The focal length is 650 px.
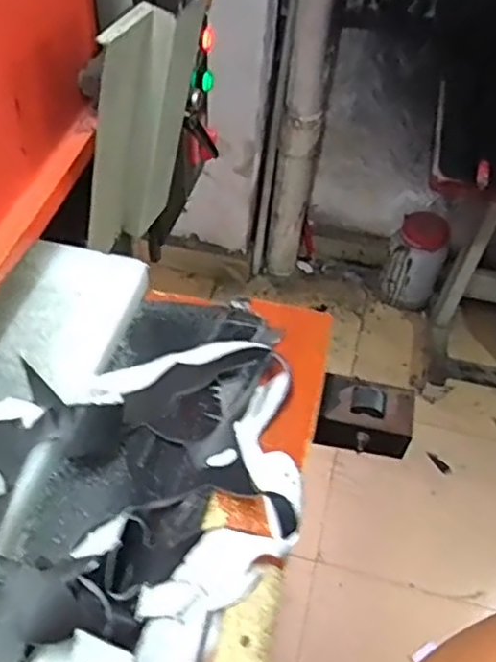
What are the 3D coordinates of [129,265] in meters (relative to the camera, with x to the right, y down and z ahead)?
(-0.132, -0.071, 0.722)

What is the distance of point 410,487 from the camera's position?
1722 millimetres

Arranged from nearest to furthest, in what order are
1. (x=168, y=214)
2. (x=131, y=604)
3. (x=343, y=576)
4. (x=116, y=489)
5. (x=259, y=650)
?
(x=259, y=650) < (x=131, y=604) < (x=116, y=489) < (x=168, y=214) < (x=343, y=576)

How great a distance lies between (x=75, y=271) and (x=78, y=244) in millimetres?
50

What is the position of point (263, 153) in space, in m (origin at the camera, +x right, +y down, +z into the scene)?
(0.040, -0.504, 1.922)

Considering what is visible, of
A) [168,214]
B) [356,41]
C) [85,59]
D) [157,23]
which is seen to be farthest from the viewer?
[356,41]

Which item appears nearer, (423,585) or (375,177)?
(423,585)

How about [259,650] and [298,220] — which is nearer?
[259,650]

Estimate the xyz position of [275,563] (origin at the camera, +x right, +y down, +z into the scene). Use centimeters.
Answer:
(2.1, 17.8, 48.9)

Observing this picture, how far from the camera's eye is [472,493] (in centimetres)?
171.8

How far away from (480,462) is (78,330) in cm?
142.7

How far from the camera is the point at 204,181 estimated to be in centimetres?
196.5

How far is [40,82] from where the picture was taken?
2.187 ft

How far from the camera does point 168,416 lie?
60.2 cm

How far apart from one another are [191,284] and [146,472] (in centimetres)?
170.4

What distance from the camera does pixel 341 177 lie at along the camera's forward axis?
2122mm

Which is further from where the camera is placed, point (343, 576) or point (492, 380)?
point (492, 380)

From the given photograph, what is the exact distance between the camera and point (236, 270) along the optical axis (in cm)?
221.4

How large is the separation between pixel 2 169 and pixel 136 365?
0.770 feet

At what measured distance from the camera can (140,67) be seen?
0.678 m

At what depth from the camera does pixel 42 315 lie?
0.656 m

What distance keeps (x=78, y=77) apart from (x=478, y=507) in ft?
4.716

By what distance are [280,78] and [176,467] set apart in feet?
4.780
